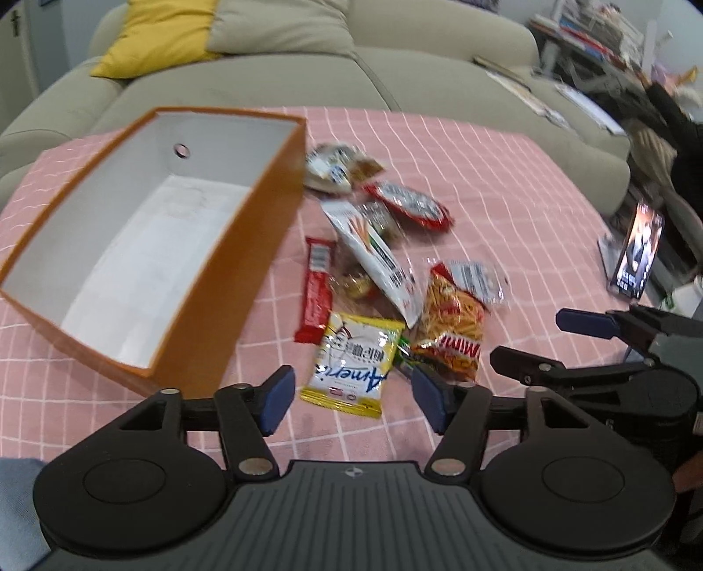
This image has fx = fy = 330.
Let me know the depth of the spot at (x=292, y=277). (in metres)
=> 0.336
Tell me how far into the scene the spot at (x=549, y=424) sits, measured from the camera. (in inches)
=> 3.1
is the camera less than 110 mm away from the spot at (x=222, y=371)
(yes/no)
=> No.
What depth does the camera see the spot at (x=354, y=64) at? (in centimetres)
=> 77.2
